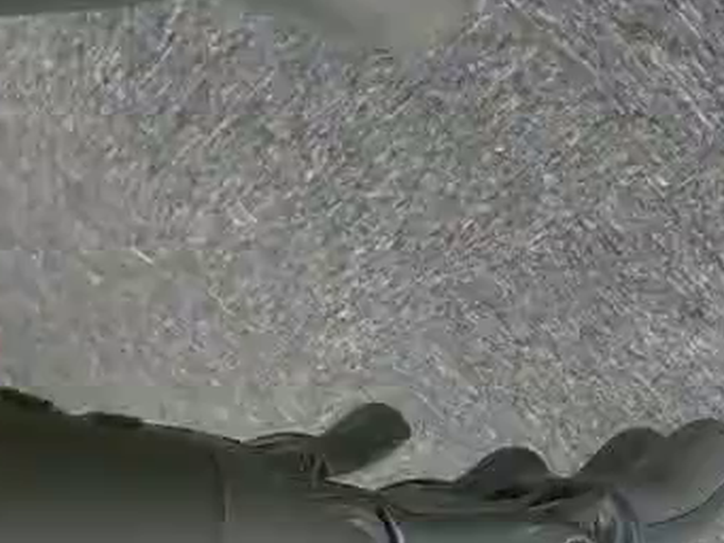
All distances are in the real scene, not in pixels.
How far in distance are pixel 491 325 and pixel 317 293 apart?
194mm

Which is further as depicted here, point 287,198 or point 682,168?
point 287,198

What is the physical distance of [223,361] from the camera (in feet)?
3.70

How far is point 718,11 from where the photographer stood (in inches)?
24.67

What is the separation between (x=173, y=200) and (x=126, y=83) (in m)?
0.13

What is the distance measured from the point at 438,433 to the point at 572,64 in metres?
0.48

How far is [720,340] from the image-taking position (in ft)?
2.56

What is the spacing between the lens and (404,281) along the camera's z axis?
916 mm

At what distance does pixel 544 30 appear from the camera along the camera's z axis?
0.70 m

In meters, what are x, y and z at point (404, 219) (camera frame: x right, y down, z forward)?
(0.042, -0.048, 0.870)

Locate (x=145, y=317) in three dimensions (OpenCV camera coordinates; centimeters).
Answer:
(-25.3, 5.7, 114.4)

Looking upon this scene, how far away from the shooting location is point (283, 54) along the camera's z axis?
0.82 metres

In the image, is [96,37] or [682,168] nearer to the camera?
[682,168]

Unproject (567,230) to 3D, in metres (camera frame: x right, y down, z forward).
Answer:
(0.180, -0.036, 0.790)

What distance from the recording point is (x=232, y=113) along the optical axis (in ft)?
2.92

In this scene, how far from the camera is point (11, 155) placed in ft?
3.52

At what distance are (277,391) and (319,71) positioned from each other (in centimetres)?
44.1

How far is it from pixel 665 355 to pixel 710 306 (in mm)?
74

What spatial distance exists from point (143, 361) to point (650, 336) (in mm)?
661

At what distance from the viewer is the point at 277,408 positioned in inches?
44.70

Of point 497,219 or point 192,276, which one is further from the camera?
point 192,276
